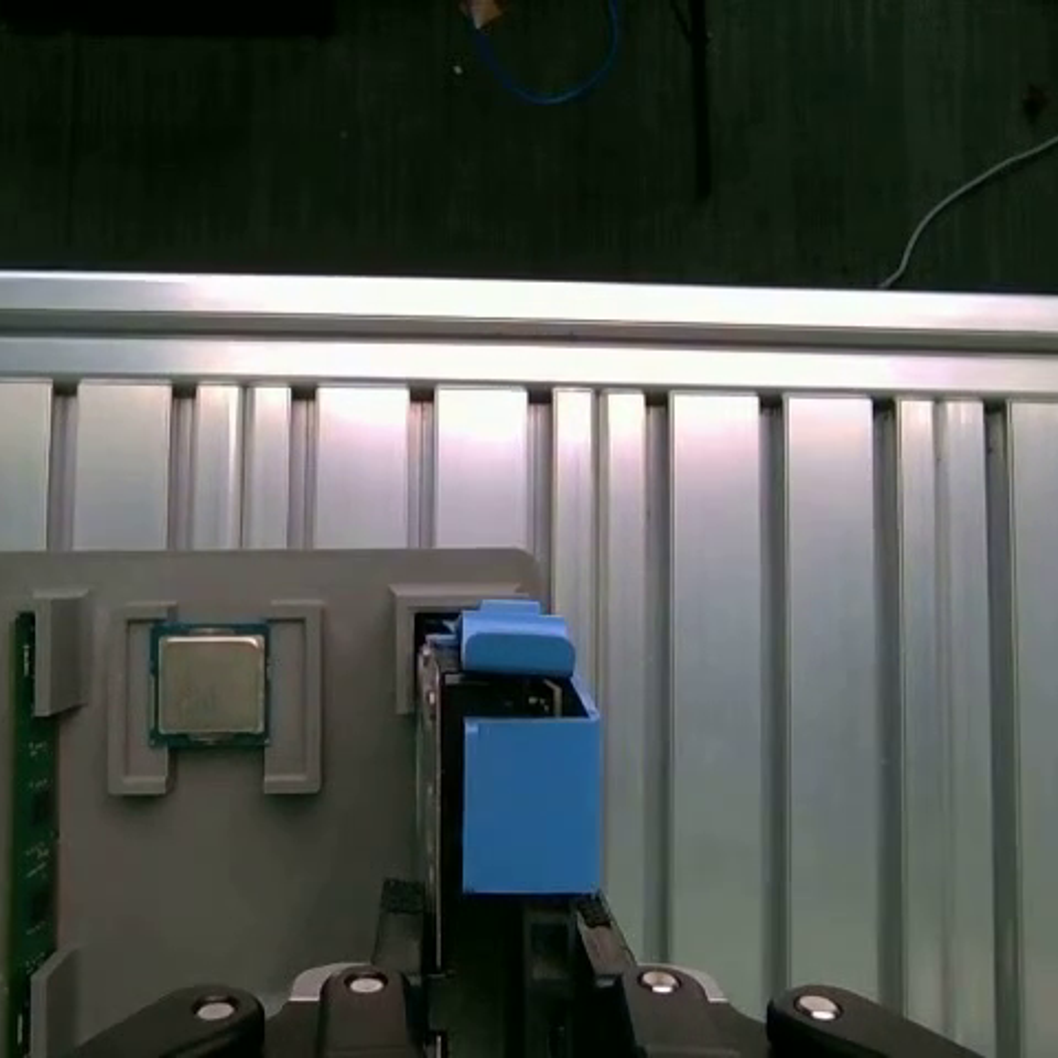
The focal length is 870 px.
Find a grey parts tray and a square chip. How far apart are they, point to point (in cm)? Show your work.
Grey parts tray: pixel (232, 865), depth ≈ 27.3 cm
Square chip: pixel (208, 666), depth ≈ 26.4 cm
Difference in the image plane ≈ 6.4 cm
Depth difference = 27.3 - 26.4 = 0.9 cm
Distance = √(difference in the image plane² + depth difference²) = √(6.4² + 0.9²) = 6.5 cm
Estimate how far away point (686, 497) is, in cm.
29.4
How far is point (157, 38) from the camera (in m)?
1.116
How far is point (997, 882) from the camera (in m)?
0.292
